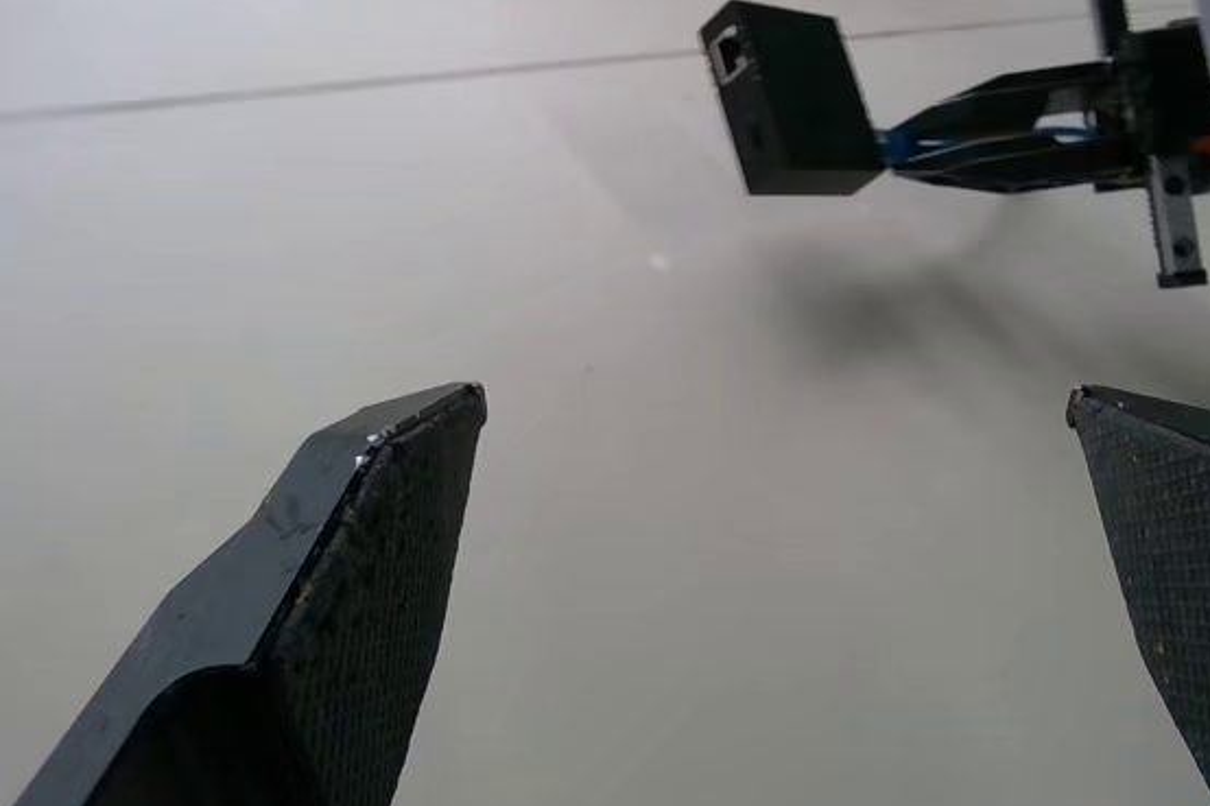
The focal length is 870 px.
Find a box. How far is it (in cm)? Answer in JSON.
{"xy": [791, 99], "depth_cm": 23.9}
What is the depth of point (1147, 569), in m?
0.085
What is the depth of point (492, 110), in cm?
27.9
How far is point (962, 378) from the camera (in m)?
0.267
